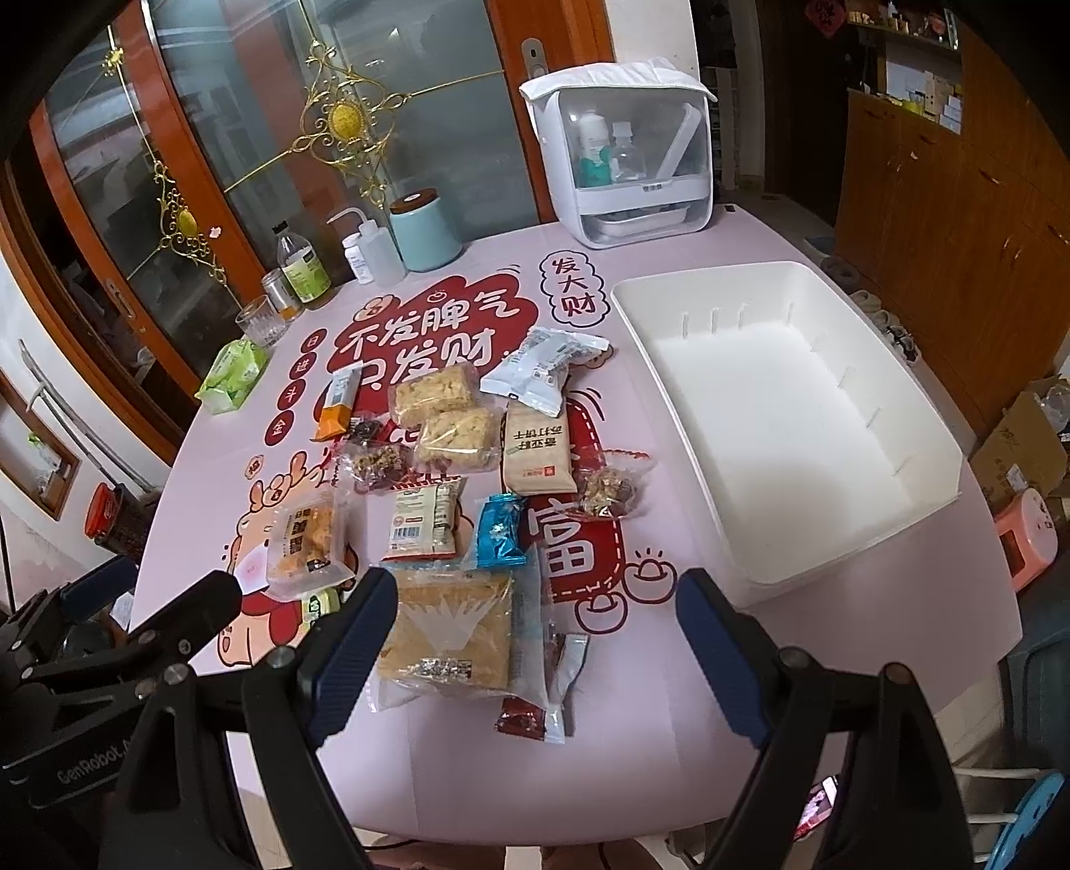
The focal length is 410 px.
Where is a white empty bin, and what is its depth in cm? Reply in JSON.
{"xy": [783, 422], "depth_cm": 35.1}
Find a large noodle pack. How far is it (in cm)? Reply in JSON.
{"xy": [452, 630], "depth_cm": 27.8}
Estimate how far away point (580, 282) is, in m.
0.548
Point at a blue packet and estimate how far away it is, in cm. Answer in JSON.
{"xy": [502, 533], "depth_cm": 31.4}
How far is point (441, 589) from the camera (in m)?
0.302
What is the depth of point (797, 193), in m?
2.112
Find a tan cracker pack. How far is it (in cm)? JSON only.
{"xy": [539, 452], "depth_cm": 36.1}
